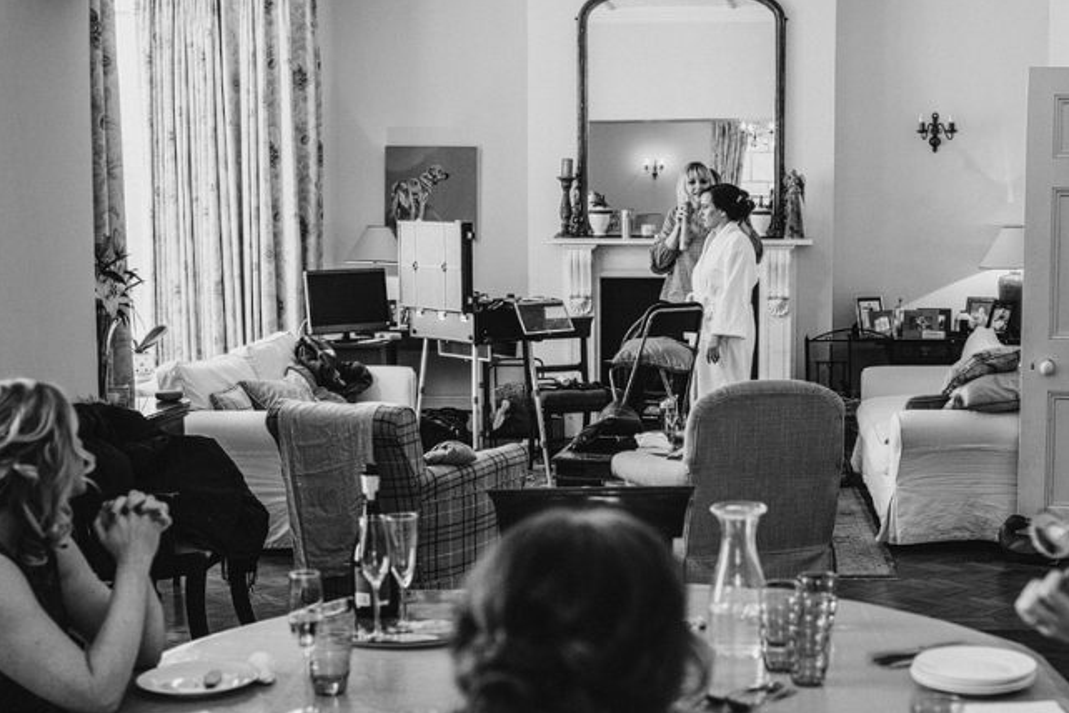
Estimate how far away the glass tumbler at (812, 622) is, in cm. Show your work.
Endpoints: (817, 572), (807, 687)
Physical span ≈ 17.2 cm
Apparent span = √((817 − 807)² + (687 − 572)²) = 115 px
Focal length ≈ 1680 px
Depth = focal length × physical span ÷ apparent span = 1680 × 17.2 ÷ 115 = 251.3 cm
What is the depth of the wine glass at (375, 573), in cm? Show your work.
Endpoints: (373, 513), (373, 632)
Physical span ≈ 18.8 cm
Apparent span = 632 − 513 = 119 px
Depth = focal length × physical span ÷ apparent span = 1680 × 18.8 ÷ 119 = 265.4 cm
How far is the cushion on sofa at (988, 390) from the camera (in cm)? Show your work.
Endpoints: (948, 399), (1019, 399)
Physical span ≈ 30.0 cm
Apparent span = 1019 − 948 = 71 px
Depth = focal length × physical span ÷ apparent span = 1680 × 30.0 ÷ 71 = 709.9 cm
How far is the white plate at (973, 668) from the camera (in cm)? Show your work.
Endpoints: (908, 670), (1038, 670)
Physical span ≈ 19.5 cm
Apparent span = 1038 − 908 = 130 px
Depth = focal length × physical span ÷ apparent span = 1680 × 19.5 ÷ 130 = 252.0 cm
